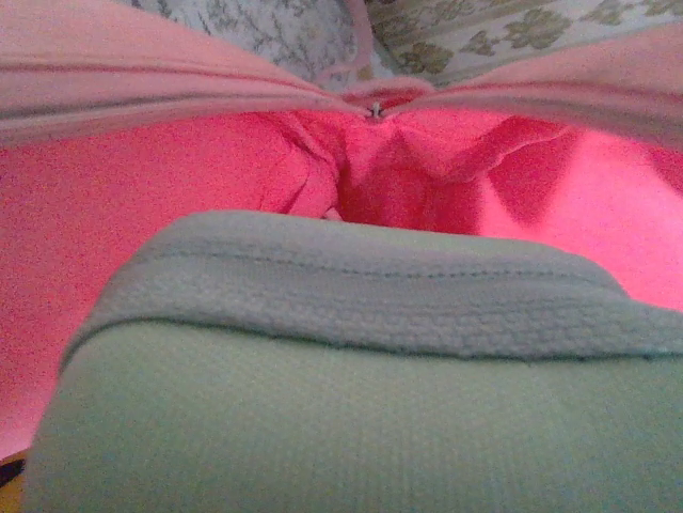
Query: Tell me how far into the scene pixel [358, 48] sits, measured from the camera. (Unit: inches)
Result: about 18.0 inches
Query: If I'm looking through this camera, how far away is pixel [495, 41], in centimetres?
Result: about 50.3 centimetres
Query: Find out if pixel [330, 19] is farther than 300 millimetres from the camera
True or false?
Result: true
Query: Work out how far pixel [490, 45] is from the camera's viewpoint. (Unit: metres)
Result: about 0.510 metres
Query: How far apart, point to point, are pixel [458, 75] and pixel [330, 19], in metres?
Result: about 0.240 metres
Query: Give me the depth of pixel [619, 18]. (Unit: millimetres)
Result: about 444 millimetres
